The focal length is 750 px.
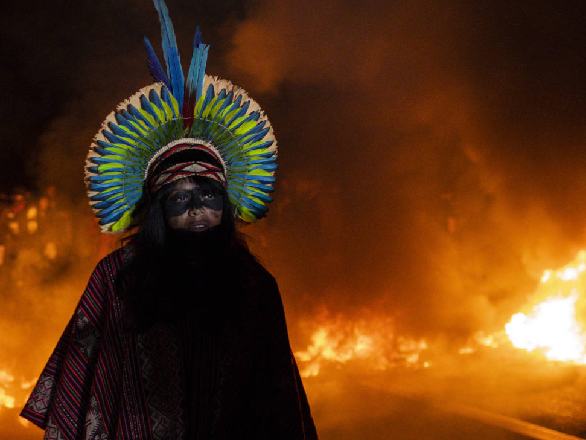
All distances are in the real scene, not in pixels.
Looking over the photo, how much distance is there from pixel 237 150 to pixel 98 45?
6.26 meters

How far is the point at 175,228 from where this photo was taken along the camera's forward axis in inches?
93.3

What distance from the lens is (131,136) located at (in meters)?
2.49

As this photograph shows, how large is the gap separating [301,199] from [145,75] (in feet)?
7.22

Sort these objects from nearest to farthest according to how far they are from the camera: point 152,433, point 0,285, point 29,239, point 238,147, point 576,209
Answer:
point 152,433, point 238,147, point 0,285, point 29,239, point 576,209

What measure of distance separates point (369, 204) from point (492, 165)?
89.7 inches

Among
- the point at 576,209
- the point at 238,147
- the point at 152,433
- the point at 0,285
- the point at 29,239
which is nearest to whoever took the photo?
the point at 152,433

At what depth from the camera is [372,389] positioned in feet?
20.8

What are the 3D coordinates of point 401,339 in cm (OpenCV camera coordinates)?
(111, 125, 801)

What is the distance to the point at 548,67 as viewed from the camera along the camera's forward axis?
10.2 metres

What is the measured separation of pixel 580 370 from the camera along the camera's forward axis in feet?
24.1

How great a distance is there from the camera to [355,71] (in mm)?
8289

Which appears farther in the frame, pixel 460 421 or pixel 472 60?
pixel 472 60

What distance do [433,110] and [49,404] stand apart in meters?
7.43

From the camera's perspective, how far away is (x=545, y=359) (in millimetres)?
7852

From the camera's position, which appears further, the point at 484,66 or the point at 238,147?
the point at 484,66

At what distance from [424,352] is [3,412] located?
4286 mm

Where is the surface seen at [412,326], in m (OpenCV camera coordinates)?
(1.26, 1.14, 8.30)

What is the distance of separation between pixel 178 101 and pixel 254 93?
5622mm

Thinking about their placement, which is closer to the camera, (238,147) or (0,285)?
(238,147)

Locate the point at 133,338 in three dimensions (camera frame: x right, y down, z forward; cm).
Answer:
(-47, 35, 220)

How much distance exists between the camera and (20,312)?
22.3 feet

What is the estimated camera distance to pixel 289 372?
7.90ft
